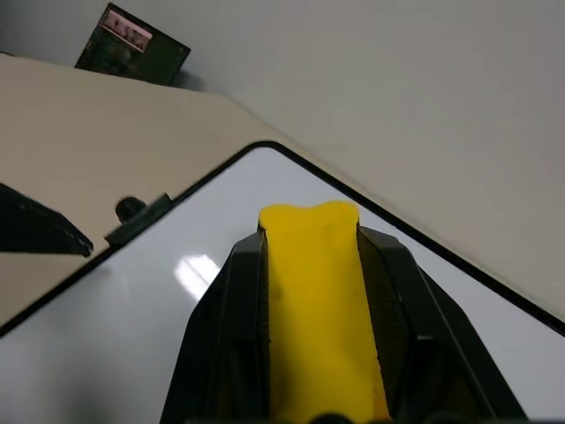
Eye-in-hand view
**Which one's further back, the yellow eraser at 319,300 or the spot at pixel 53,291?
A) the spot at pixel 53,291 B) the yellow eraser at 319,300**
A) the spot at pixel 53,291

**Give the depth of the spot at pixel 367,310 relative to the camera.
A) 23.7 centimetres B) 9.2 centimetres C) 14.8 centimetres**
B) 9.2 centimetres

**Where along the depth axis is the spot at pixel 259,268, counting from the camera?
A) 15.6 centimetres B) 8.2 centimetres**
B) 8.2 centimetres

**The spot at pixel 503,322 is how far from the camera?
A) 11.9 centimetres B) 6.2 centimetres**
A) 11.9 centimetres

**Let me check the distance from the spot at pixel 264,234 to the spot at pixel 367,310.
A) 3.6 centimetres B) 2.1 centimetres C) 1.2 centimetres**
A) 3.6 centimetres

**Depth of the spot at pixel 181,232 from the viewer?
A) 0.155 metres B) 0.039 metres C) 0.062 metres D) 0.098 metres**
A) 0.155 metres

